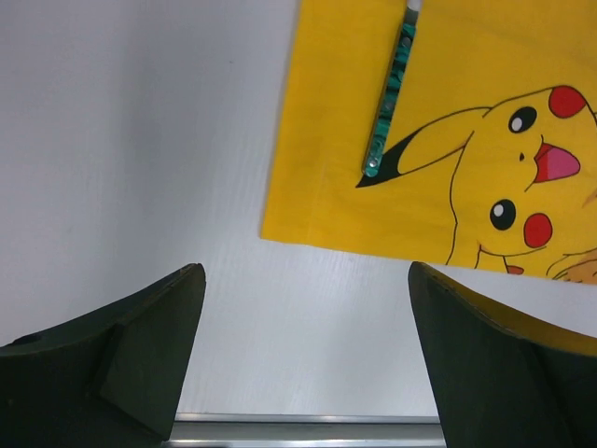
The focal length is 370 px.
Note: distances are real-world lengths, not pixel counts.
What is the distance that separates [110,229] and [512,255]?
360 mm

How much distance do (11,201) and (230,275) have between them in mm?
164

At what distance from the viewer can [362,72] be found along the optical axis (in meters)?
0.278

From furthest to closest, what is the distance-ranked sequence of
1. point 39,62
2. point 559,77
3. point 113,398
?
1. point 559,77
2. point 39,62
3. point 113,398

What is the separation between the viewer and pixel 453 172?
0.317 meters

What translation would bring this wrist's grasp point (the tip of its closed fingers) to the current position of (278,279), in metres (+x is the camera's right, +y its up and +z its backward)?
(-0.022, -0.028, -0.163)

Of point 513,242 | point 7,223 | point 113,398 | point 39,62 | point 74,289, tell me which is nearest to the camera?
point 113,398

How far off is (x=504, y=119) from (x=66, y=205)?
0.358 meters

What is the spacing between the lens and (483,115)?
0.309m

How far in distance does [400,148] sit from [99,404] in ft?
0.907

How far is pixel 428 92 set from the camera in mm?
293

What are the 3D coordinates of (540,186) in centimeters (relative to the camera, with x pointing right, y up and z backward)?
(22.3, 3.6, -33.9)

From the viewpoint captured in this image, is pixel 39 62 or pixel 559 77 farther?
pixel 559 77

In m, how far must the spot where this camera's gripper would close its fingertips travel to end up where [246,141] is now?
0.157

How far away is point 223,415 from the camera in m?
0.339

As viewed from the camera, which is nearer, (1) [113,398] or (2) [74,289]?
(1) [113,398]

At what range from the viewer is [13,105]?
23.8cm

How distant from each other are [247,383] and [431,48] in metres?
0.327

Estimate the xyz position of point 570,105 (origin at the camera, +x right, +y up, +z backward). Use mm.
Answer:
(239, 107, -322)

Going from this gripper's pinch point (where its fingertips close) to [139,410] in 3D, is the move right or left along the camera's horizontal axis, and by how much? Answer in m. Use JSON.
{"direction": "left", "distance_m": 0.043}

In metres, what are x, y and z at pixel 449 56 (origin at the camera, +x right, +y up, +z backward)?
(0.116, 0.134, -0.288)

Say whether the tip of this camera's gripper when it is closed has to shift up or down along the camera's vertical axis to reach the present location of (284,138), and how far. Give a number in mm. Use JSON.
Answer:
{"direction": "up", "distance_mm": 85}

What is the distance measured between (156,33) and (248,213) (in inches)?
5.54

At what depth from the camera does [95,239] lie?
0.272 m

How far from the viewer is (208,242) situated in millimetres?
291

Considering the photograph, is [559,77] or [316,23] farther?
[559,77]

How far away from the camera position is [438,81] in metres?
0.292
